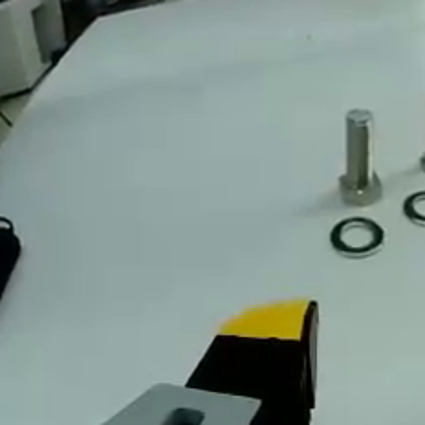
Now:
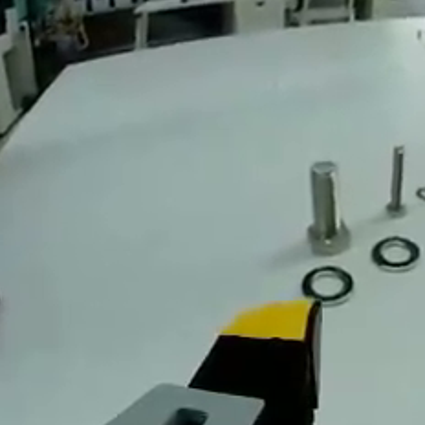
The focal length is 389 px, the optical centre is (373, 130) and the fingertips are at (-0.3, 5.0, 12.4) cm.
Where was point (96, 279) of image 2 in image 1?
[120, 230]
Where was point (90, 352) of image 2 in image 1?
[111, 304]
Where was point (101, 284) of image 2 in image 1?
[125, 235]
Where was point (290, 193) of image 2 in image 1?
[322, 141]
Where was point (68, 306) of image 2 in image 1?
[91, 258]
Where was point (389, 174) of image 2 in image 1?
[424, 127]
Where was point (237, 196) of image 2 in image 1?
[268, 145]
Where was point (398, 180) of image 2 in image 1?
out of view
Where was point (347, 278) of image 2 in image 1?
[377, 230]
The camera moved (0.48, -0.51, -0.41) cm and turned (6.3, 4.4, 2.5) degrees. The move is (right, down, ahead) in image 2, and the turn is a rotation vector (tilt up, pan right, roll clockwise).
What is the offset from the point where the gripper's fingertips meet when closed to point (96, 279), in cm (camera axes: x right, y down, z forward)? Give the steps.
Same point in image 1: (120, 230)
Lens distortion: too large to triangulate
Estimated depth ≈ 22.2 cm
Right of the camera ≈ -21.0 cm
Down from the camera ≈ 11.3 cm
From the fingertips = (right, down, depth) - fingertips = (-21.0, 11.3, 22.2) - (-0.3, 5.0, 12.4) = (-20.7, 6.3, 9.8) cm
Between the fingers? no
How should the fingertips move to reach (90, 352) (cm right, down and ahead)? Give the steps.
Same point in image 1: (111, 304)
Lens distortion: too large to triangulate
Estimated depth ≈ 16.4 cm
Right of the camera ≈ -17.8 cm
Down from the camera ≈ 13.9 cm
From the fingertips = (right, down, depth) - fingertips = (-17.8, 13.9, 16.4) - (-0.3, 5.0, 12.4) = (-17.5, 8.9, 4.0) cm
Between the fingers? no
